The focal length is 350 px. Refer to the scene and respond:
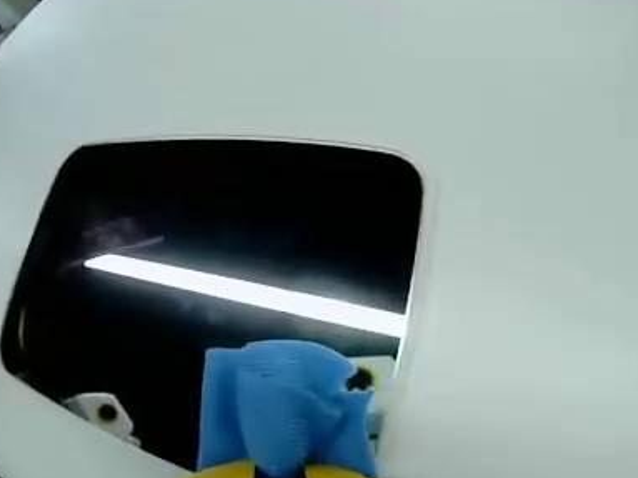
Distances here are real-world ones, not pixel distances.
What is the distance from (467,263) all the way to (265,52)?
0.589 feet

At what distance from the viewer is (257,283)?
14.3 centimetres

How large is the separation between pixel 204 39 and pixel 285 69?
8.7cm

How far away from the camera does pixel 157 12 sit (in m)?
0.273

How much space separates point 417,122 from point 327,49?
0.269 ft

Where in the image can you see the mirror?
(209, 232)

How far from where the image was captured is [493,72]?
0.188 metres

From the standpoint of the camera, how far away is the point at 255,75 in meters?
0.203

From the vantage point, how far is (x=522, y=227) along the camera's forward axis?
0.147 m

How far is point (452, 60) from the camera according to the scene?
0.194 meters

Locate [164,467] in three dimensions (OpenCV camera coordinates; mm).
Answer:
(-66, 98, 118)

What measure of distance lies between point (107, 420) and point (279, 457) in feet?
0.326

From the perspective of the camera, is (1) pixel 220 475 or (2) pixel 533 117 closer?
(1) pixel 220 475

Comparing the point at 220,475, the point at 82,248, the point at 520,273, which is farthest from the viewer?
the point at 82,248

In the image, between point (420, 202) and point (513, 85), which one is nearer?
point (420, 202)

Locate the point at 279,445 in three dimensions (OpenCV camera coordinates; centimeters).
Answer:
(-1.0, 5.8, 8.7)

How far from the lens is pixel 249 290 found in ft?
0.467

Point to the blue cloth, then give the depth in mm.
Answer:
(279, 407), 92 mm

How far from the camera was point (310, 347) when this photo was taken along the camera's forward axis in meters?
0.106
